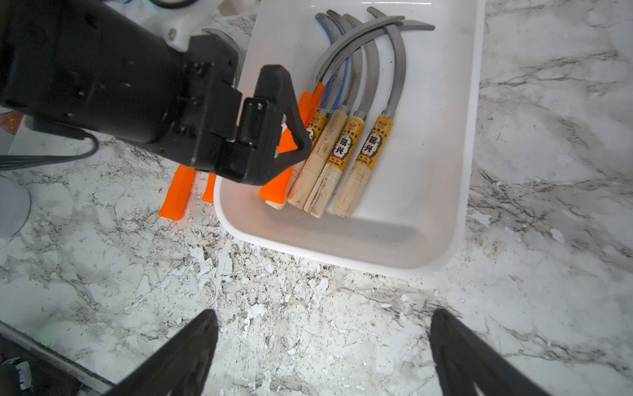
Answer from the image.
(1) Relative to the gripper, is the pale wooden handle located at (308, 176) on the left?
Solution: Yes
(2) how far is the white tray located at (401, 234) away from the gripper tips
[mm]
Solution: 191 mm
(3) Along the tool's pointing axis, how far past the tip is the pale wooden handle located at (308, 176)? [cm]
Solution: 18.9 cm
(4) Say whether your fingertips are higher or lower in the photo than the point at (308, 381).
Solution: Higher
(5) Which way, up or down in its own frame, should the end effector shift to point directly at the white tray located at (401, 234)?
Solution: Down
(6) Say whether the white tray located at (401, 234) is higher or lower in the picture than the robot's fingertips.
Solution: Higher
